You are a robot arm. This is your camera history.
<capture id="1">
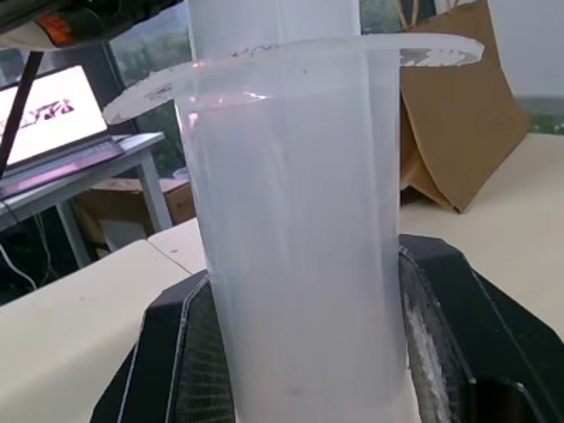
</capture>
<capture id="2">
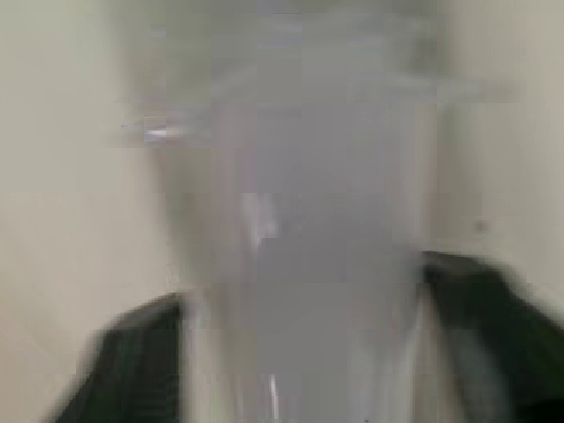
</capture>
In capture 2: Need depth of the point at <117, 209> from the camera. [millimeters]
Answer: It's roughly 145 mm from the lens.
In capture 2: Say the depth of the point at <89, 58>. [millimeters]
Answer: Roughly 143 mm from the viewpoint.
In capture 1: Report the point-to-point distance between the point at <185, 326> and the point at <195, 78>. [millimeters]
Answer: Approximately 36 mm.
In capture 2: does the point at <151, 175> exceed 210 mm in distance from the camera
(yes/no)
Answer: No.
